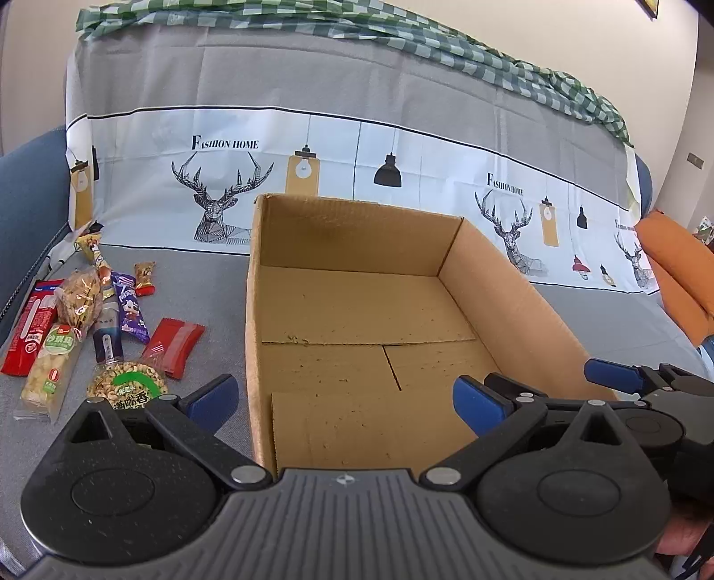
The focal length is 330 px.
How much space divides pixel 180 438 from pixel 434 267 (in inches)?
17.86

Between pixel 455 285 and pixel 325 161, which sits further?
pixel 325 161

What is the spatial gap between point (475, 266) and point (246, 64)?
52.5 centimetres

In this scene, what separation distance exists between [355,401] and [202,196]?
446 millimetres

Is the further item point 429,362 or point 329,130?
point 329,130

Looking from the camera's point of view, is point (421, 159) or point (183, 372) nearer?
point (183, 372)

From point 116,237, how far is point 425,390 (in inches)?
20.17

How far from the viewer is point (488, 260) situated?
0.39m

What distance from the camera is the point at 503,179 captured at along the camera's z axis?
2.221 ft

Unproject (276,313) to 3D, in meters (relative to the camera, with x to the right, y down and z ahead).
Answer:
(-0.079, 0.017, 0.362)

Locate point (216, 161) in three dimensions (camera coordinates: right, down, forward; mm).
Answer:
(-233, -242, 519)

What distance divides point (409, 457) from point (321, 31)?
67.6cm

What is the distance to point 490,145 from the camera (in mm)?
651

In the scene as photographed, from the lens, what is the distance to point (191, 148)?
0.51 meters

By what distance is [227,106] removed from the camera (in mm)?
500

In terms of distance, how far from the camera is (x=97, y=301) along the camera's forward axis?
0.949 feet

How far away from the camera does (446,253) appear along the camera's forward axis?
18.44 inches

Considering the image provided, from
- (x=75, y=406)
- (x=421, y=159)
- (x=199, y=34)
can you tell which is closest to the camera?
(x=75, y=406)

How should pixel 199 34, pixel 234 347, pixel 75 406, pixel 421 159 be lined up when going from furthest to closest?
pixel 421 159
pixel 199 34
pixel 234 347
pixel 75 406

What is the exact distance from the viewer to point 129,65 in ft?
1.29

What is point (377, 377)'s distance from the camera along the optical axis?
326mm

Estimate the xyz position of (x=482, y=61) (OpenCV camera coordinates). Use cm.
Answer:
(30.4, -53.6, 56.3)

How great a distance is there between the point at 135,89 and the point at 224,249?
37.1cm
